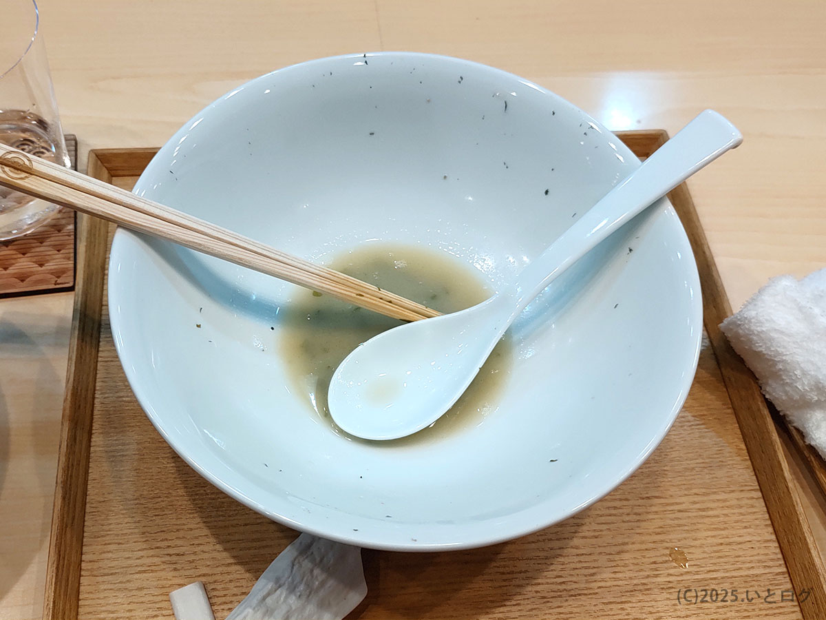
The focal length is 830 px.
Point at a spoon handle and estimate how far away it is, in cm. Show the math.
Location: (630, 199)
Edges: (509, 295), (726, 120)
Span in the image = √((726 - 509)² + (295 - 120)²) = 279 px
Actual span ≈ 10.2 cm
Depth = focal length × actual span / span in the image = 830 × 10.2 / 279 = 30.3 cm
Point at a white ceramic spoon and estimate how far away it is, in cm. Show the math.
Location: (470, 335)
Edges: (341, 427), (727, 123)
Span in the image = √((727 - 341)² + (427 - 123)²) = 491 px
Actual span ≈ 18.7 cm
Depth = focal length × actual span / span in the image = 830 × 18.7 / 491 = 31.6 cm
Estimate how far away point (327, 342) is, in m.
0.341
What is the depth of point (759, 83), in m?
0.431
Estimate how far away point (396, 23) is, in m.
0.442
